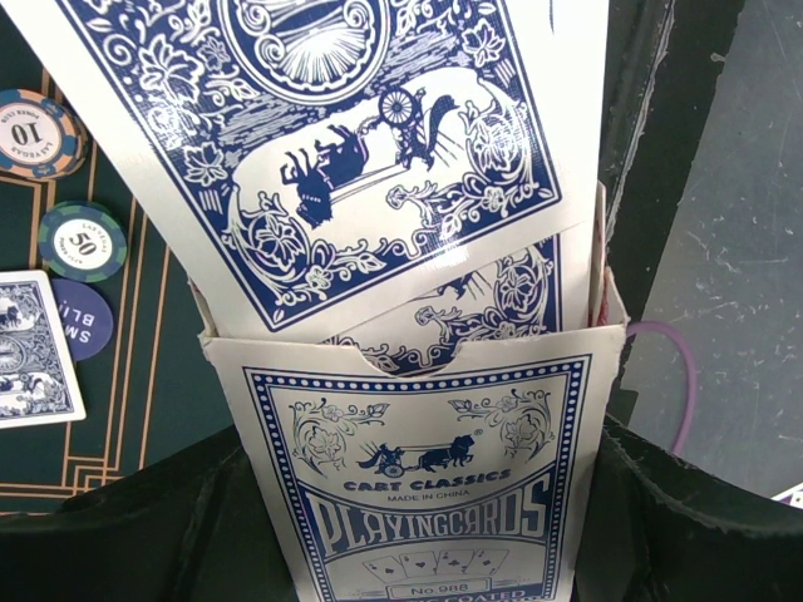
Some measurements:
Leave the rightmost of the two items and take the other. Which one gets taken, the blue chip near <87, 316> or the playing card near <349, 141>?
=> the blue chip
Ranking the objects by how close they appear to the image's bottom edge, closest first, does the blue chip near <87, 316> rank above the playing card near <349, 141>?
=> yes
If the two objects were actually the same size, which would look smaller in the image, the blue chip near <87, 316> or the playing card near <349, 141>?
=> the blue chip
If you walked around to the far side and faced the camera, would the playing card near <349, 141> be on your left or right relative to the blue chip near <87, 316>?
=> left
